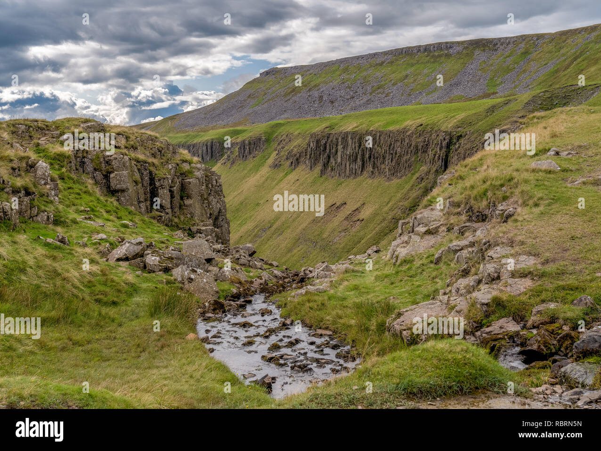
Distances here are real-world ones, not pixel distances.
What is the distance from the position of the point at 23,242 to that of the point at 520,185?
28717mm

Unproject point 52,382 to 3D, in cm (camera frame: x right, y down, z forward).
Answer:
(-670, 424, 1074)

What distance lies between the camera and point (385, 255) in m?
31.9

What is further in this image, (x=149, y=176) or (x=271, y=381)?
(x=149, y=176)

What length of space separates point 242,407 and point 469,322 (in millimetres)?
9148

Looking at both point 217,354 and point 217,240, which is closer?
point 217,354

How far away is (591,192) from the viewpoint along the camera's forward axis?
21.6m

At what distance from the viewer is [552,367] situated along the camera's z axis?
11.3m

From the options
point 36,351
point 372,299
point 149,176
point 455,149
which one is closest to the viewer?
point 36,351

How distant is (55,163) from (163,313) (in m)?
21.6

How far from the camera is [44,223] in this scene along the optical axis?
1014 inches

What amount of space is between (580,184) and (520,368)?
15720 mm

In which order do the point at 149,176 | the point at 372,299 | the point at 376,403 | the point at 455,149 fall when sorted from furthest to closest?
the point at 455,149
the point at 149,176
the point at 372,299
the point at 376,403

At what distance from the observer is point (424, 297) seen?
67.9ft

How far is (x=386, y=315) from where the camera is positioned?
19.6 m

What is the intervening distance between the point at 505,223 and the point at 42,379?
21.5m

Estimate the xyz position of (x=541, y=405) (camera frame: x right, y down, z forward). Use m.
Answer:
(5.54, 4.13, 9.19)

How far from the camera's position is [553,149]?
28.7 metres

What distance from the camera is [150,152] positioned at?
43058 millimetres

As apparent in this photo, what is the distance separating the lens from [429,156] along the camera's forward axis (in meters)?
79.1

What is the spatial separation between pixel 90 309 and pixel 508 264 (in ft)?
64.4

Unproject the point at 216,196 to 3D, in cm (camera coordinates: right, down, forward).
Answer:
(-1031, -355, 4918)
